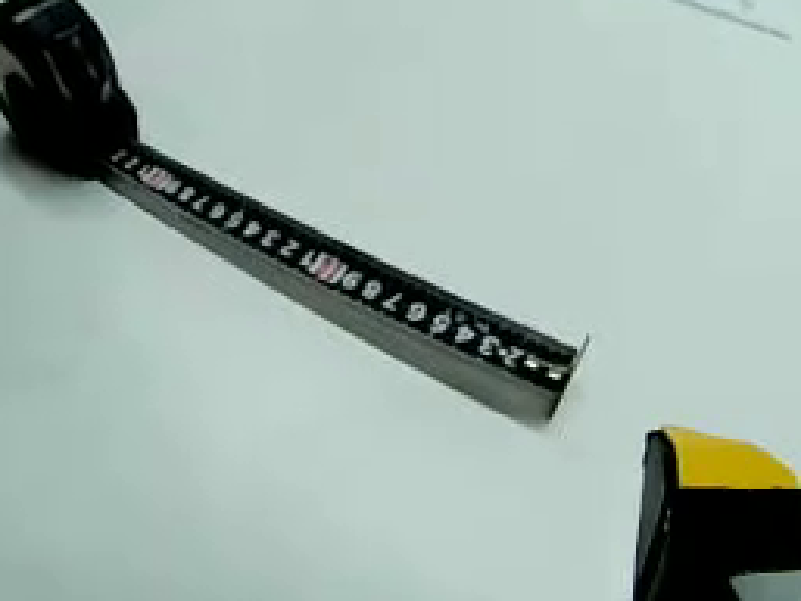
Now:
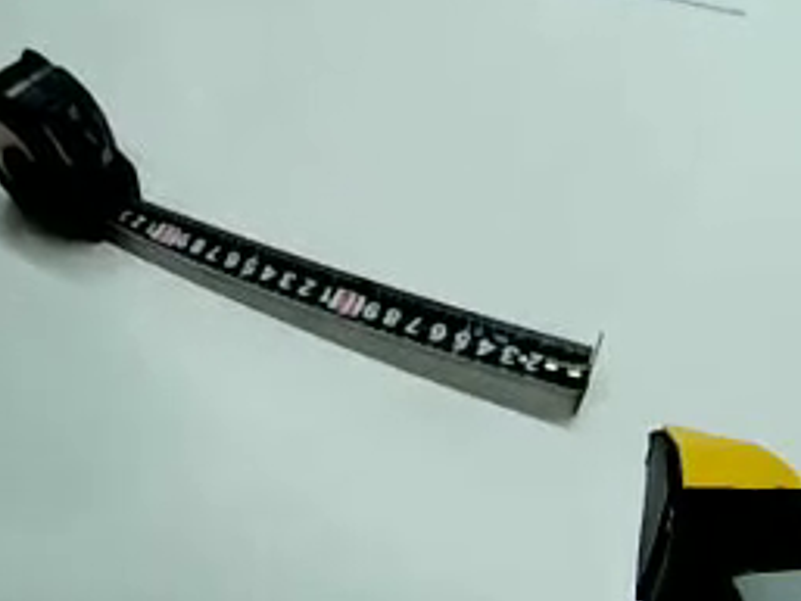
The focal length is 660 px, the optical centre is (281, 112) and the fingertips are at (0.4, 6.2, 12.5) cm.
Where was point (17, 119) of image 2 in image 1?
[21, 45]
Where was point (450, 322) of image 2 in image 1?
[430, 302]
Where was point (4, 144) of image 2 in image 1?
[8, 70]
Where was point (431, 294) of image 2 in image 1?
[414, 272]
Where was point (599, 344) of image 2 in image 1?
[584, 346]
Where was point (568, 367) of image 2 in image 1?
[549, 367]
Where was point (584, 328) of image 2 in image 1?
[568, 328]
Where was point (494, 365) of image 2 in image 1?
[471, 355]
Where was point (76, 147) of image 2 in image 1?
[76, 80]
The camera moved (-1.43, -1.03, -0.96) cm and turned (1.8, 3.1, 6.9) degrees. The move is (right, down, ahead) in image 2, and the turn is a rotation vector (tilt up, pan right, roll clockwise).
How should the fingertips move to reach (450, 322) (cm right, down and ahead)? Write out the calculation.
In image 1: (430, 302)
Lens distortion: large, but it mostly cancels out here
With the camera's turn undone = (430, 302) rotated by (-1.8, -3.1, -6.9) degrees = (417, 305)
Parallax in x = 417 - 450 = -33 px
Pixels from centre = 417 - 281 = 136 px
Depth = (focal length × move right - pixels from centre × move ahead) / parallax = (660 × (-1.43) - 136 × (-0.96)) / (-33) = (-943.8 - (-130.56)) / (-33) = -813.24 / (-33) = 24.6 cm
Right of the camera ≈ 6.7 cm
Down from the camera ≈ 8.3 cm
Offset = (right, down, depth) - fingertips = (6.7, 8.3, 24.6) - (0.4, 6.2, 12.5) = (6.3, 2.1, 12.1) cm
Would the fingertips close on that exact spot? no
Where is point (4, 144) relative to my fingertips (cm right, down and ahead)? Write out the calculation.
In image 1: (8, 70)
Lens distortion: large, but it mostly cancels out here
With the camera's turn undone = (8, 70) rotated by (-1.8, -3.1, -6.9) degrees = (-36, 126)
Parallax in x = -36 - 4 = -40 px
Pixels from centre = -36 - 281 = -317 px
Depth = (focal length × move right - pixels from centre × move ahead) / parallax = (660 × (-1.43) - (-317) × (-0.96)) / (-40) = (-943.8 - 304.32) / (-40) = -1248.12 / (-40) = 31.2 cm
Right of the camera ≈ -14.0 cm
Down from the camera ≈ 1.6 cm
Offset = (right, down, depth) - fingertips = (-14.0, 1.6, 31.2) - (0.4, 6.2, 12.5) = (-14.4, -4.6, 18.7) cm
Would the fingertips close on that exact spot? no
